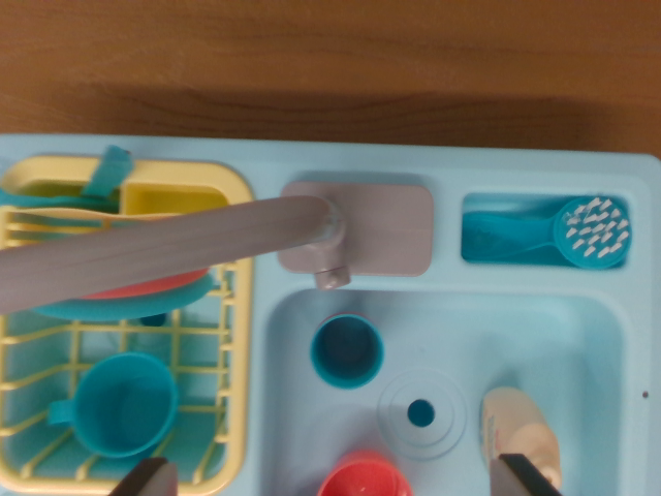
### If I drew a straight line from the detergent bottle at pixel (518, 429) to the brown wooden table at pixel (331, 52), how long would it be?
Somewhere around 284 mm.

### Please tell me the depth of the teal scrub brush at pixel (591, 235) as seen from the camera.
Maybe 344 mm.

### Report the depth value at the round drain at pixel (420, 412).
Somewhere near 414 mm.

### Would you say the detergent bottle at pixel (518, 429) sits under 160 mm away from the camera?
No

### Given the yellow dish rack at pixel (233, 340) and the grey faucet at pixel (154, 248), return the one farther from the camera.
The yellow dish rack is deeper.

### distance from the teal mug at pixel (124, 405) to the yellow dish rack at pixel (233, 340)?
About 112 mm, straight-line.

